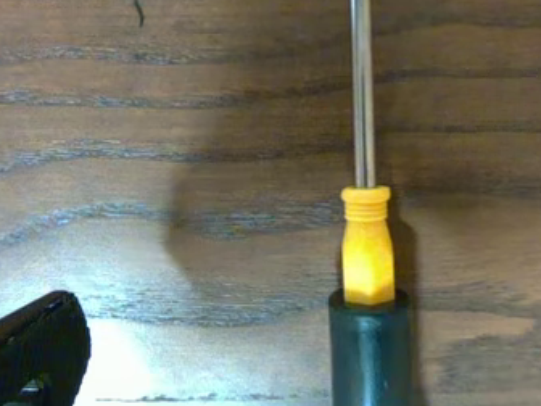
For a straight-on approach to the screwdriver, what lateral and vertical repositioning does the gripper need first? Needs 1.0cm to the right and 1.3cm down to point at the screwdriver.
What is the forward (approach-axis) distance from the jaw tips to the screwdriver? 0.8cm.
